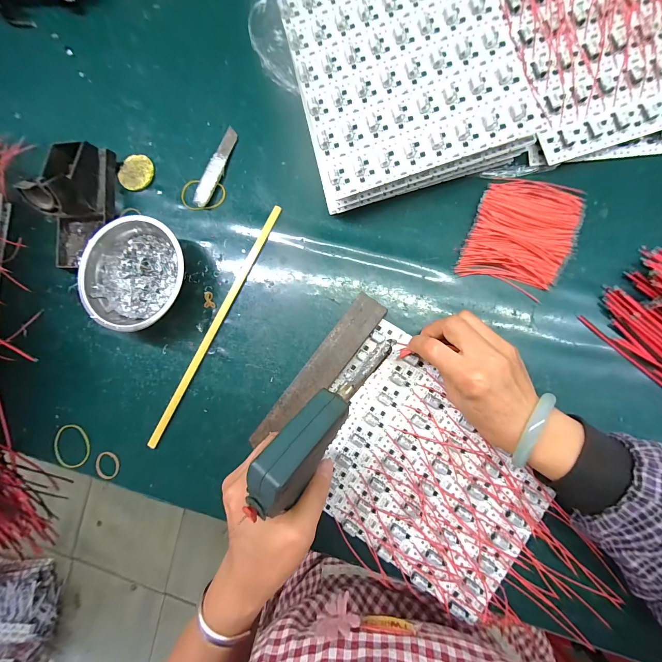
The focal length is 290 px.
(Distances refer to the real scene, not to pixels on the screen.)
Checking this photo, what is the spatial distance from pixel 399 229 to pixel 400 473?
26.0 centimetres

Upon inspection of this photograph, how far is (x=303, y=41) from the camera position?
1.020 feet

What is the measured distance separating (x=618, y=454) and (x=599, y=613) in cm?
16.6

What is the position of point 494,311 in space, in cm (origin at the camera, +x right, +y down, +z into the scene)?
(17.1, -2.0, 30.6)

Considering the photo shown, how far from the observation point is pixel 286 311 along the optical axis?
335 mm

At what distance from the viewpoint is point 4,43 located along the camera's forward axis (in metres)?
0.431

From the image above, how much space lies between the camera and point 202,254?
1.175ft

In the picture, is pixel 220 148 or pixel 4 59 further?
pixel 4 59

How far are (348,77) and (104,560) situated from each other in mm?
1716

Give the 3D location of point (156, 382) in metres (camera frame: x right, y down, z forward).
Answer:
(-0.210, 0.062, 0.352)

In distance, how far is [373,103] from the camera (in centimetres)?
29.6

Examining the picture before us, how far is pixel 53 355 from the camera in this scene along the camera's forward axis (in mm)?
381

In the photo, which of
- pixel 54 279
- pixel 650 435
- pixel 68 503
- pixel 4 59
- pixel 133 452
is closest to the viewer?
pixel 650 435

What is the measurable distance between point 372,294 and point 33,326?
1.466 feet

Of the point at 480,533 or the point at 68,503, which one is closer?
the point at 480,533

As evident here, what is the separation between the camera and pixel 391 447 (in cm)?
30.5

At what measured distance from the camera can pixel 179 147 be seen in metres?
0.375

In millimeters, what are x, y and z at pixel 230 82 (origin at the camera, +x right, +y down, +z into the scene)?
(-128, -315, 371)

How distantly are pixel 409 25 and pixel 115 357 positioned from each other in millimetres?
494

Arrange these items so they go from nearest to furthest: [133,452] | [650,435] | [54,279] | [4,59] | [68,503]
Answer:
[650,435] < [133,452] < [54,279] < [4,59] < [68,503]

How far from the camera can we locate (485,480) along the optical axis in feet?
0.947

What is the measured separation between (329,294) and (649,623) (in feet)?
1.328

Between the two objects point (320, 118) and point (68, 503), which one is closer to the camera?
point (320, 118)
